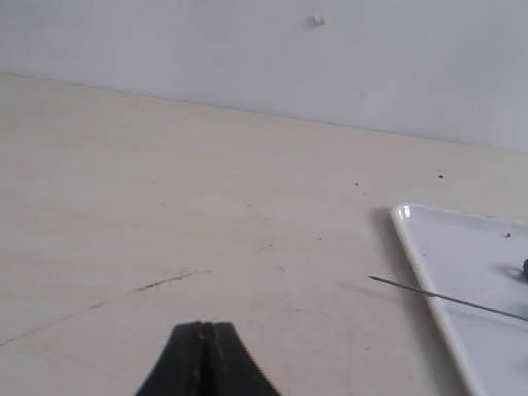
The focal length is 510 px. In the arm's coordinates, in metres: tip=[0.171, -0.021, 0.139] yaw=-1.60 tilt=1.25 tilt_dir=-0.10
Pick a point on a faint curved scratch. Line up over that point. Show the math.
Faint curved scratch: pixel (166, 279)
Where the gripper would land: below the picture
Offset right in the picture ≈ 0.011 m
Offset up in the picture ≈ 0.198 m
Picture right, in the arm's axes = (cos(yaw), sin(yaw)) = (cos(-1.60), sin(-1.60)) = (-0.029, -1.000)
Picture up, in the arm's axes = (-sin(yaw), cos(yaw)) = (1.000, -0.029)
Move = offset right * picture right + offset up * picture up = 0.011 * (-0.029, -1.000) + 0.198 * (1.000, -0.029) = (0.198, -0.017) m
Goal = tip + move = (0.171, -0.021) + (0.198, -0.017) = (0.369, -0.038) m
Distance to move = sqrt(0.198^2 + (-0.017)^2) = 0.199 m
Already lined up (within 0.02 m)? 0.199 >= 0.02, so no
